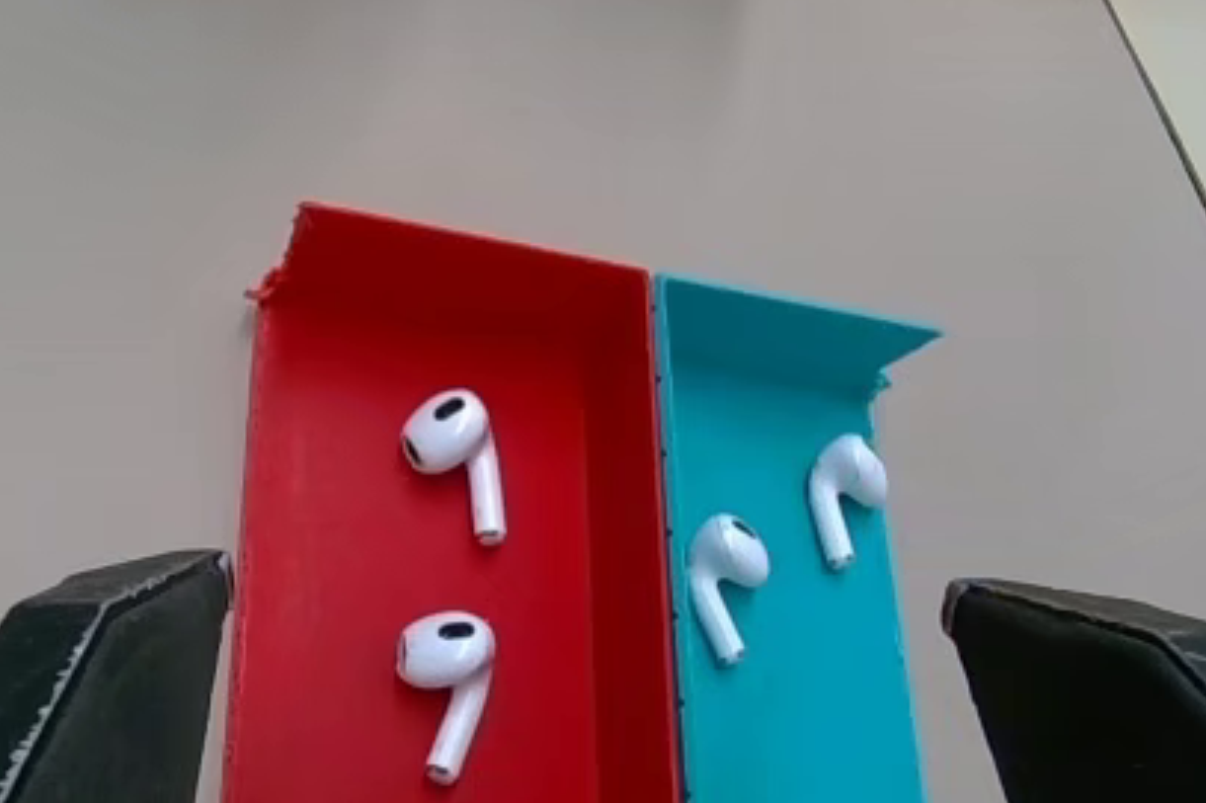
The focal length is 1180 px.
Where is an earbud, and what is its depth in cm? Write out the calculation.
Position in the image: (448, 437)
Endpoints: (422, 406), (503, 497)
Apparent span = √((503 − 422)² + (497 − 406)²) = 122 px
Actual span ≈ 2.4 cm
Distance = focal length × actual span ÷ apparent span = 1180 × 2.4 ÷ 122 = 23.2 cm
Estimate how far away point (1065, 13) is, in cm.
37.8
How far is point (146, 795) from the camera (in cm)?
8.1
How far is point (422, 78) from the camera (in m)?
0.280
